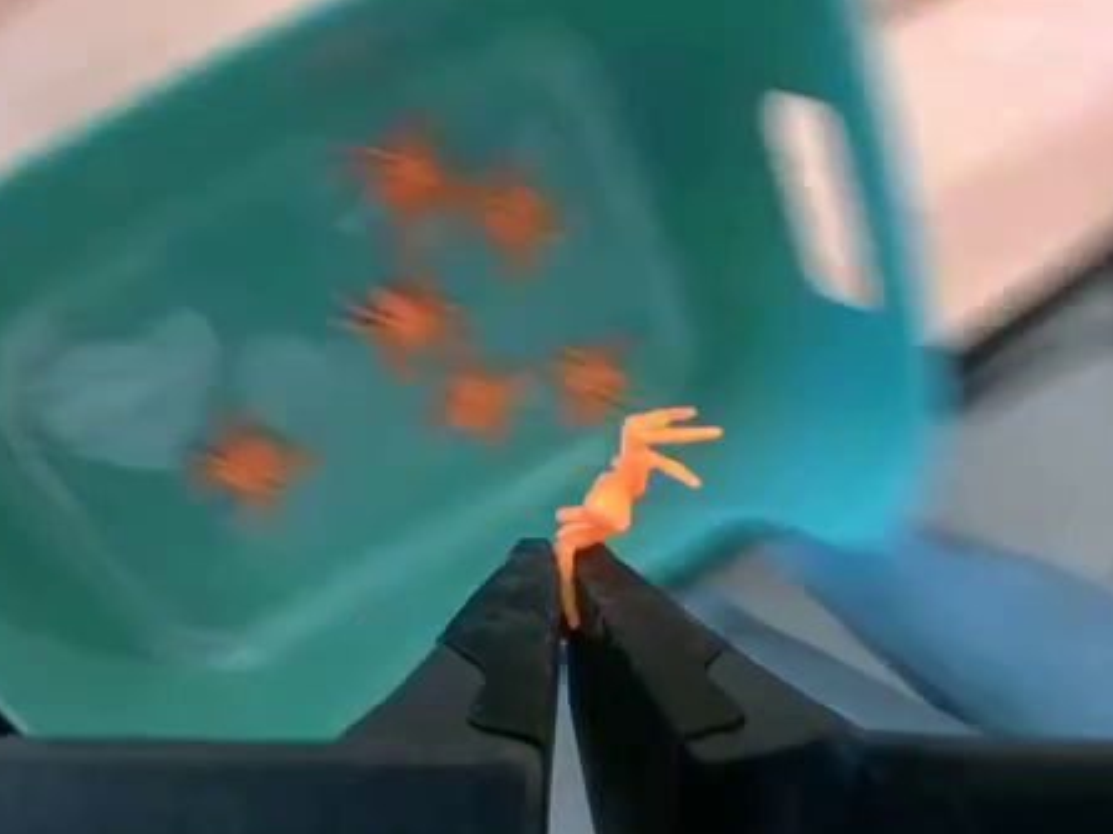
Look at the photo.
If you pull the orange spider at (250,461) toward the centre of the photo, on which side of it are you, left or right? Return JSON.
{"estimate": "right"}

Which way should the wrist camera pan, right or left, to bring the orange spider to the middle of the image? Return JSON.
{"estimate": "left"}

